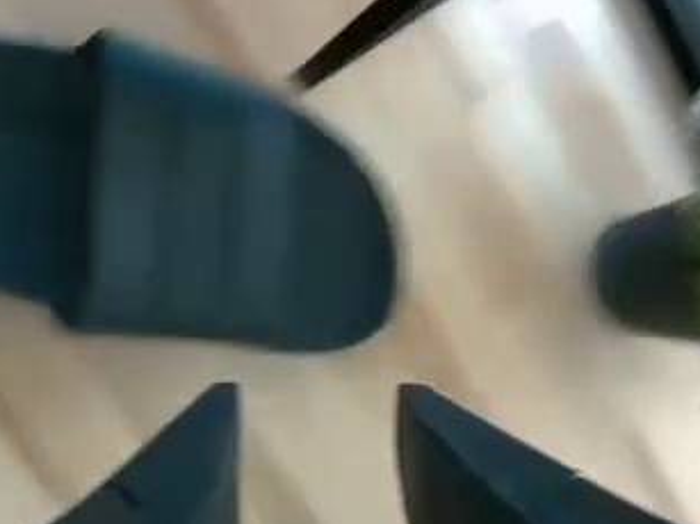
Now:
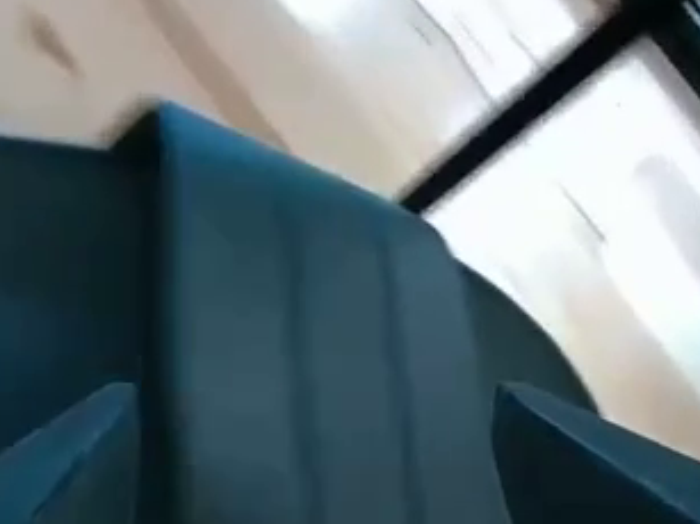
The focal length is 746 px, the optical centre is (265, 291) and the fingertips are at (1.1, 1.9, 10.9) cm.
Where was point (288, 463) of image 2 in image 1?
[152, 247]
